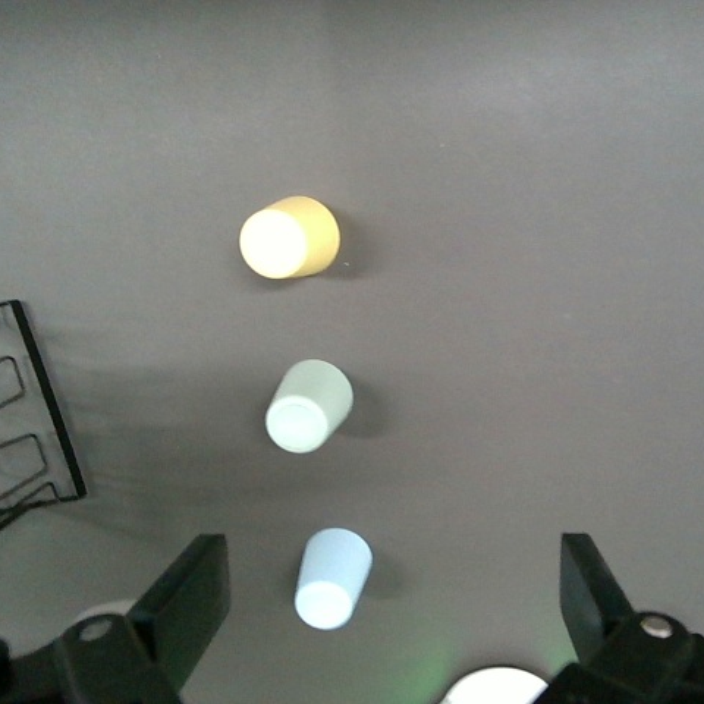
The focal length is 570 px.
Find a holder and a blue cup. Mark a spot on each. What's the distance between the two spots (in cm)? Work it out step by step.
Holder: at (6, 412), depth ~ 60.9 cm
Blue cup: at (336, 580), depth ~ 55.9 cm
Offset in the image plane ~ 39.9 cm
Depth offset = 60.9 - 55.9 = 5.0 cm
Distance = sqrt(offset in the image plane**2 + depth offset**2) = sqrt(39.9**2 + 5.0**2) = 40.2 cm
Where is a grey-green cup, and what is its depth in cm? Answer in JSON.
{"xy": [310, 407], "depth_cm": 51.1}
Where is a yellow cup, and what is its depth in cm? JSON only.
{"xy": [288, 239], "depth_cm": 46.6}
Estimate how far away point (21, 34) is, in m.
0.51
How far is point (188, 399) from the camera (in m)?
0.60
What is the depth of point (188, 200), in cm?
54.3
